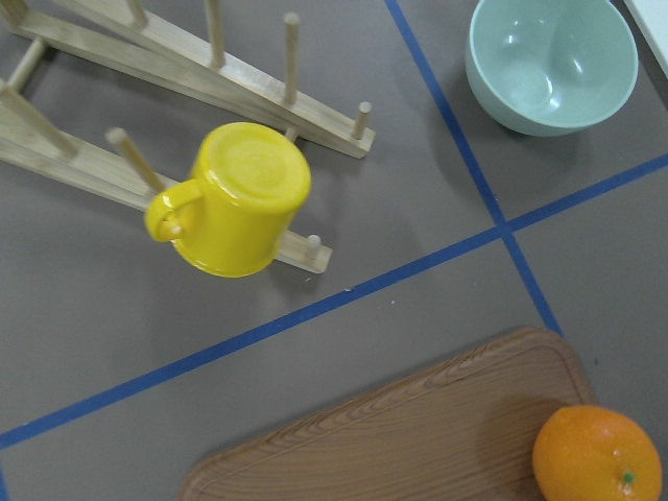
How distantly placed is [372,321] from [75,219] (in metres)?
0.243

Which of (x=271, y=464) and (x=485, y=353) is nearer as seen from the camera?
(x=271, y=464)

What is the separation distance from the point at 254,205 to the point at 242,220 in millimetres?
12

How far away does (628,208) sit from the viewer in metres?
0.413

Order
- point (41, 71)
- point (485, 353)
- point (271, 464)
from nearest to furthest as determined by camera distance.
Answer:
point (271, 464) → point (485, 353) → point (41, 71)

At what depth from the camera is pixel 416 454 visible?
0.343 metres

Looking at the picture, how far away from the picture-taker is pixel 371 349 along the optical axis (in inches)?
14.64

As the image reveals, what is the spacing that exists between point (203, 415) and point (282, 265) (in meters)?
0.124

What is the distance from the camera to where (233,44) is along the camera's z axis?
41.4 cm

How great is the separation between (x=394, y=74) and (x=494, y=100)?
9.7 cm

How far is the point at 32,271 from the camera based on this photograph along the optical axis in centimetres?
36.4

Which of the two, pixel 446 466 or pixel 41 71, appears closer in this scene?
pixel 446 466

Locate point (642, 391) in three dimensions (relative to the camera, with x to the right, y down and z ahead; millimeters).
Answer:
(242, 110, 379)

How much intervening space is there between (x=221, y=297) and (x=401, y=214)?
158mm

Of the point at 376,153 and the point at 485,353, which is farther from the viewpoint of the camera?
the point at 376,153

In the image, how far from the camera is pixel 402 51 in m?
0.425

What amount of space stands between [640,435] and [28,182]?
47.0 cm

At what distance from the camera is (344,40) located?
42.4cm

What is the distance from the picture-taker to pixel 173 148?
391mm

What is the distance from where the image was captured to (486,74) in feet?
1.333

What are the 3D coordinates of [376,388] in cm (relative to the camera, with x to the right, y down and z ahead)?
(3.1, 10.1, 35.8)

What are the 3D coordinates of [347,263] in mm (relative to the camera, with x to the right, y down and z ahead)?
(10, 9, 384)

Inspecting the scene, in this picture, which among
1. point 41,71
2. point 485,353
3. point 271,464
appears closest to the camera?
point 271,464
